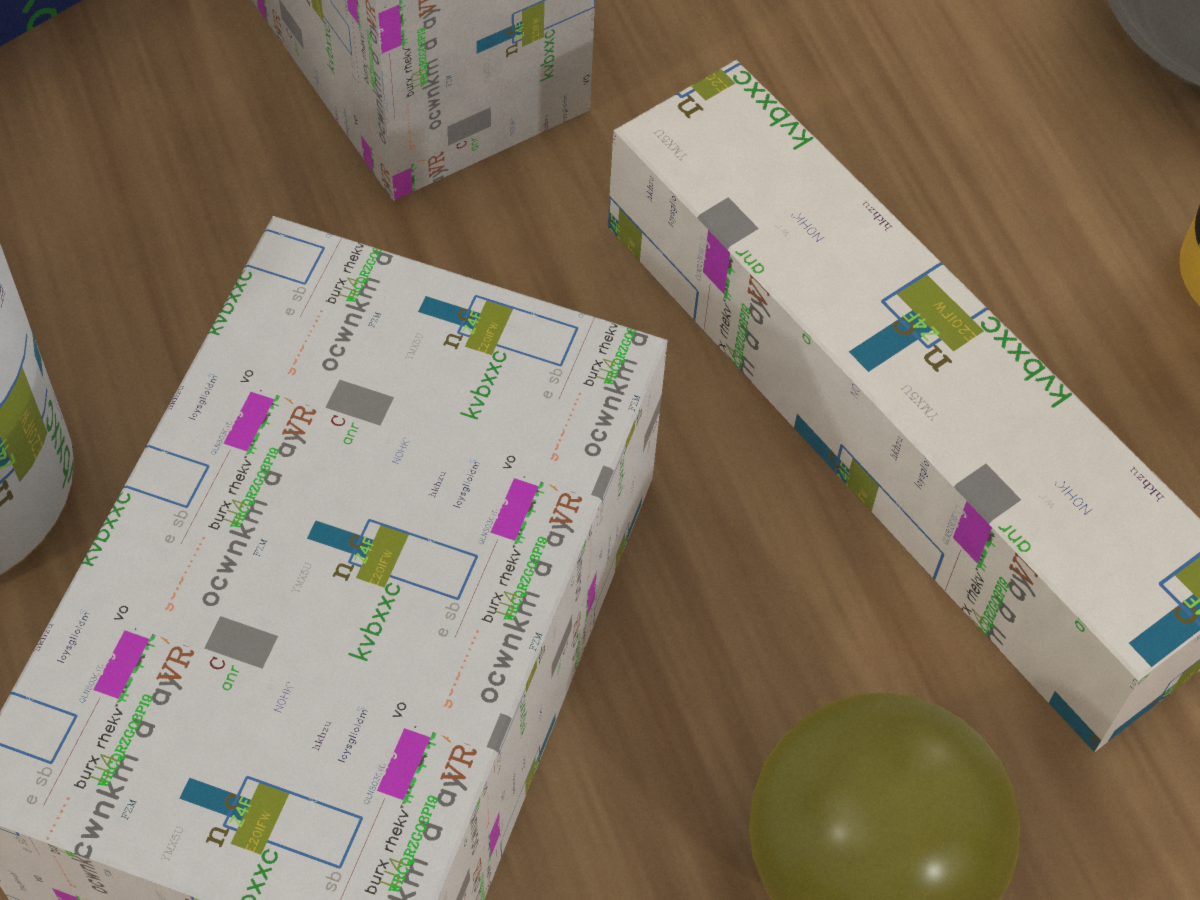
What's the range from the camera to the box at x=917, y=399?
approximately 48.2 centimeters

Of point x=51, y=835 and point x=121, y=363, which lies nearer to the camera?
point x=51, y=835

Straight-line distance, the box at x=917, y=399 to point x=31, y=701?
approximately 20.7 centimeters

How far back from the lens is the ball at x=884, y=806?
approximately 41.6 centimeters

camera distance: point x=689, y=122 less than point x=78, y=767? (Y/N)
N

